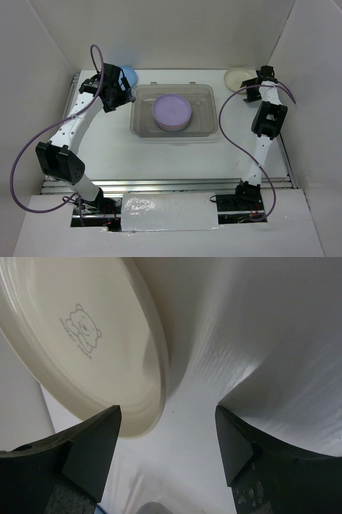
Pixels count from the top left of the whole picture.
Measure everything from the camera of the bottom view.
[request] The cream plate at pixel <80, 337> is on the left or the right of the end effector? Reply in plain English.
[reply] For the cream plate at pixel <80, 337>, it's left.
[request] How far must the end effector move forward until its tips are level with the cream plate at pixel <80, 337>? A rough figure will do. Reply in plain English.
[reply] 66 mm in the pointing direction.
